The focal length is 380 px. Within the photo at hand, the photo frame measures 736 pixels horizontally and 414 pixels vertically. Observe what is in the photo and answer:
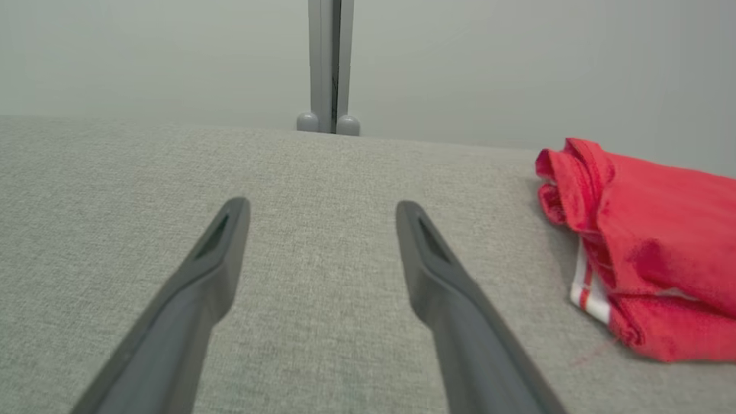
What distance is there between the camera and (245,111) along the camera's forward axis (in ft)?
2.004

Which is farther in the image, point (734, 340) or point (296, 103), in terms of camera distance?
point (296, 103)

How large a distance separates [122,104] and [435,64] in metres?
0.548

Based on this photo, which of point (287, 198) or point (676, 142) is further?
point (676, 142)

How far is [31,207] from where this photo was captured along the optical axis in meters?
0.213

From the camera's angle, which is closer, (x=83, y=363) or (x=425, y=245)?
(x=425, y=245)

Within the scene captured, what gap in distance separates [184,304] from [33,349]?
0.466 ft

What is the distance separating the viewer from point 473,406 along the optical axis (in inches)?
2.53

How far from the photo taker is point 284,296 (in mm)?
182

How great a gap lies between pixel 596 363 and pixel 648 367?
2.4 centimetres

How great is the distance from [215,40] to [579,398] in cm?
59.6

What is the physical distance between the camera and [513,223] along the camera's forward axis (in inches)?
9.66

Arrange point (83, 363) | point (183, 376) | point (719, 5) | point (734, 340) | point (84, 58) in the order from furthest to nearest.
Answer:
point (84, 58) > point (719, 5) > point (734, 340) > point (83, 363) > point (183, 376)

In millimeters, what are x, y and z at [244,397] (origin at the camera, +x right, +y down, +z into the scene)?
(-49, 76, 145)

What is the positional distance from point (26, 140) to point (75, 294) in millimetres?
222

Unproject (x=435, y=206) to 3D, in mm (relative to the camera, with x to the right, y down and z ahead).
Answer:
(44, -1, 251)

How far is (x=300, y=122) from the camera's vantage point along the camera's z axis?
614mm

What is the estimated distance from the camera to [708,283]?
0.180 metres

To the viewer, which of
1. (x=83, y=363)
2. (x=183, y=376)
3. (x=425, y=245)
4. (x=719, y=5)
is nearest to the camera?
(x=183, y=376)

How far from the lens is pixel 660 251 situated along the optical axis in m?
0.179

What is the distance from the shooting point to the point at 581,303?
0.629 ft

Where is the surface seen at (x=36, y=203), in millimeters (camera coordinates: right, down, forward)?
(-216, -1, 216)

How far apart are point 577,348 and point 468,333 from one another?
0.448ft
